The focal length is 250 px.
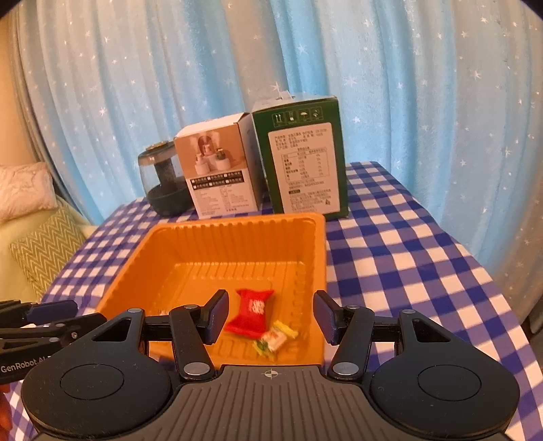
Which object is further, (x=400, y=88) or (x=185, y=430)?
(x=400, y=88)

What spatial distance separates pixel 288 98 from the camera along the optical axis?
0.386 m

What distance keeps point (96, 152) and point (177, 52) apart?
677 millimetres

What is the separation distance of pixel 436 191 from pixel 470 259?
0.446 meters

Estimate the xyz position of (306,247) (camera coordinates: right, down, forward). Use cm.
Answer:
(4.6, 1.7, 33.7)

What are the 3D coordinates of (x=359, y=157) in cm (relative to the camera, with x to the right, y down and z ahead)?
(23.7, -21.1, 63.8)

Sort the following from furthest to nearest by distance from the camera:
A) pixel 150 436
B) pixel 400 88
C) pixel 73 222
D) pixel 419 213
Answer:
pixel 73 222, pixel 400 88, pixel 419 213, pixel 150 436

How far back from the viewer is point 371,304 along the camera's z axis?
27.6cm

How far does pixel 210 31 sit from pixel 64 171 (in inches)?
42.93

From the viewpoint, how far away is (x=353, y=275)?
0.317 m

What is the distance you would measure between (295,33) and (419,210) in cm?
55.4

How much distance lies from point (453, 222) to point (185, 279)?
0.786 meters

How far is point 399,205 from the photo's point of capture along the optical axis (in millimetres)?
424

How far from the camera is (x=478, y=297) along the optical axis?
0.234 meters

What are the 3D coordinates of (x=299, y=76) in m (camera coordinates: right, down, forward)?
(0.079, -0.446, 0.610)

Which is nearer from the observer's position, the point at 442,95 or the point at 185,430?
the point at 185,430

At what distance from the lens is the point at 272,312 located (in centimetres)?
29.5

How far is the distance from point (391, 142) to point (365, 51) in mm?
273

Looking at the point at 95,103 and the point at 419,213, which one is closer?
the point at 419,213

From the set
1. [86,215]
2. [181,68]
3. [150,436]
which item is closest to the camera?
[150,436]

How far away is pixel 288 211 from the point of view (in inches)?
16.38

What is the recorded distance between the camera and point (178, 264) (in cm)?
39.7

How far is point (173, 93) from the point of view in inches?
26.23
